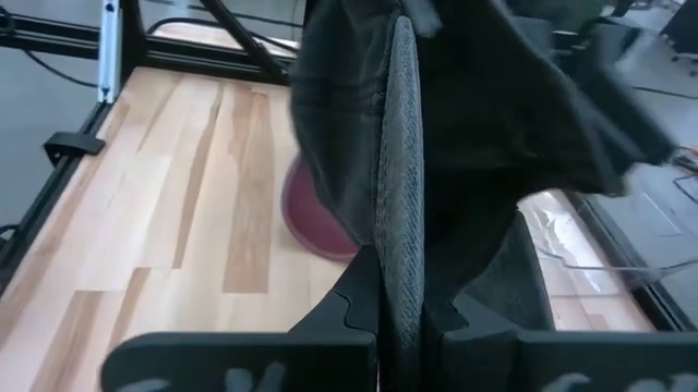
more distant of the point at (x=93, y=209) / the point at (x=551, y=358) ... point at (x=93, y=209)
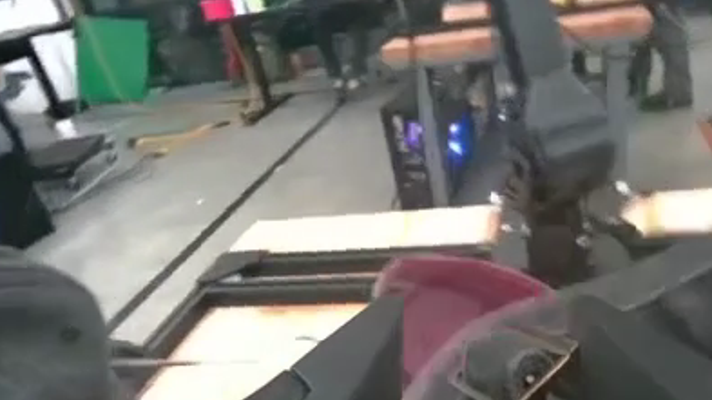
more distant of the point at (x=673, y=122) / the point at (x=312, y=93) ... point at (x=312, y=93)
